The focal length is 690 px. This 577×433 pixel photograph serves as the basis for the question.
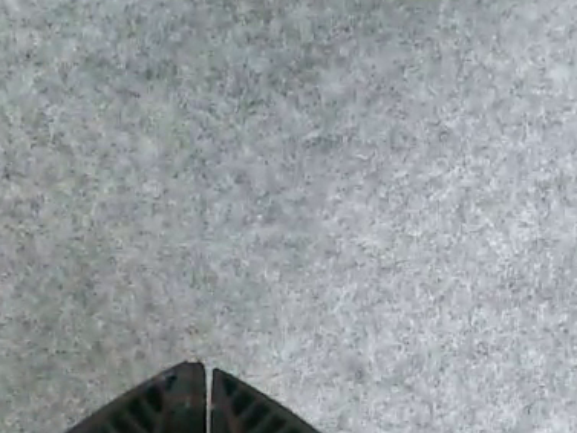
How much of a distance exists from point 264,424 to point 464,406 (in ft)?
0.579

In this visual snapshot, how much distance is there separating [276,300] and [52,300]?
7.9cm

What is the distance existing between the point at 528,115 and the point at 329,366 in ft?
0.377

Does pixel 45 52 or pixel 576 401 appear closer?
pixel 45 52

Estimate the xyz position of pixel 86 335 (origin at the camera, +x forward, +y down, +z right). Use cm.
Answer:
(23.8, 4.2, -7.1)

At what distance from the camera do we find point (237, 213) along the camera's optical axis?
0.792 feet

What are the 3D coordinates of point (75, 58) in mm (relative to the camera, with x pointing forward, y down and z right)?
(225, -51, -69)

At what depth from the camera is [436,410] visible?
26.6 cm

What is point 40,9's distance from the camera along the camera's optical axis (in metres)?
0.221

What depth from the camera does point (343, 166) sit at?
245mm

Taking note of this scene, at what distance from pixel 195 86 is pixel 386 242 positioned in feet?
0.286

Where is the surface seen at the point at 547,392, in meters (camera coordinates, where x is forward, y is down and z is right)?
(0.272, 0.069, 0.101)

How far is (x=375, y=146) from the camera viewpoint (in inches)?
9.70

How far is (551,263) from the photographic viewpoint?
0.264 m

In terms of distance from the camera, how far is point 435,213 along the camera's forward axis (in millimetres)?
254

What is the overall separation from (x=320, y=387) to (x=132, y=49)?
13.7 cm

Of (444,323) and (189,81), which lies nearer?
(189,81)

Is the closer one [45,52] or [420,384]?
[45,52]

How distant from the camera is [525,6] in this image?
24.8 centimetres

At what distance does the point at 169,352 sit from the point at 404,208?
100mm

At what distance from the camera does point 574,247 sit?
264 mm
